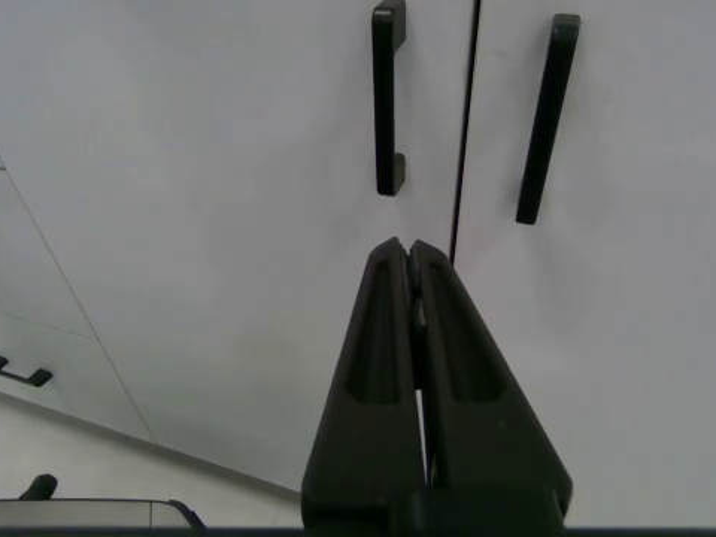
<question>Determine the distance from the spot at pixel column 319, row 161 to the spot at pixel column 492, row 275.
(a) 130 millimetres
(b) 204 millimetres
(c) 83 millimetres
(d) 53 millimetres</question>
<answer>a</answer>
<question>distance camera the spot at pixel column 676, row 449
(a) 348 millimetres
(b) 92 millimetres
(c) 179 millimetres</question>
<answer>a</answer>
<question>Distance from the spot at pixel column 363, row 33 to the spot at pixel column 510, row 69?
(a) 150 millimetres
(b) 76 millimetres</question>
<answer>b</answer>
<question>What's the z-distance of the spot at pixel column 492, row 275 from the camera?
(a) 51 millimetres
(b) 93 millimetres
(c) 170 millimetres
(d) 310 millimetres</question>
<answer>d</answer>
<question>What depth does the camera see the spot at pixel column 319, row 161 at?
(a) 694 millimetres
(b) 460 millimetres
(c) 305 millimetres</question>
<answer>c</answer>
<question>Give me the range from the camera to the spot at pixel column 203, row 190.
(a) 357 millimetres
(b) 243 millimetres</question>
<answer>a</answer>
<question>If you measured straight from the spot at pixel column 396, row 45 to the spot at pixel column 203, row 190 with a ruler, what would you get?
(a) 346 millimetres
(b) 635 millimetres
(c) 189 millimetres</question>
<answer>c</answer>
